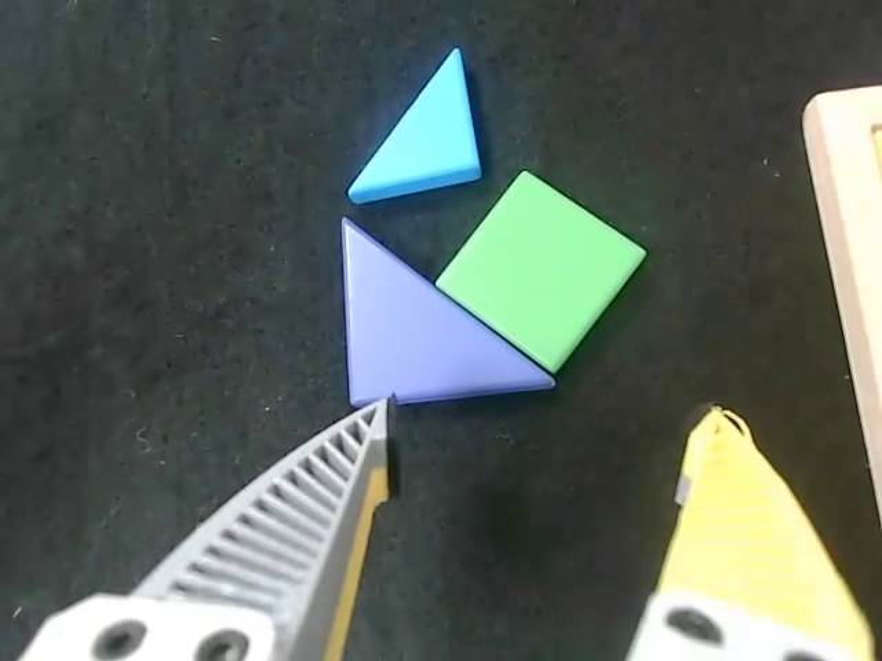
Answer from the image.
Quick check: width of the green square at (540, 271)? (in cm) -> Roughly 3 cm.
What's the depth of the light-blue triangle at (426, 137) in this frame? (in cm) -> Somewhere near 15 cm.
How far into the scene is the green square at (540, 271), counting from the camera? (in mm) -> The camera is 140 mm from the green square at (540, 271).
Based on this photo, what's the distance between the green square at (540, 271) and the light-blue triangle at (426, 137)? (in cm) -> Straight line: 5 cm.
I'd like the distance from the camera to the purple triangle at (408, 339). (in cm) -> 14 cm.
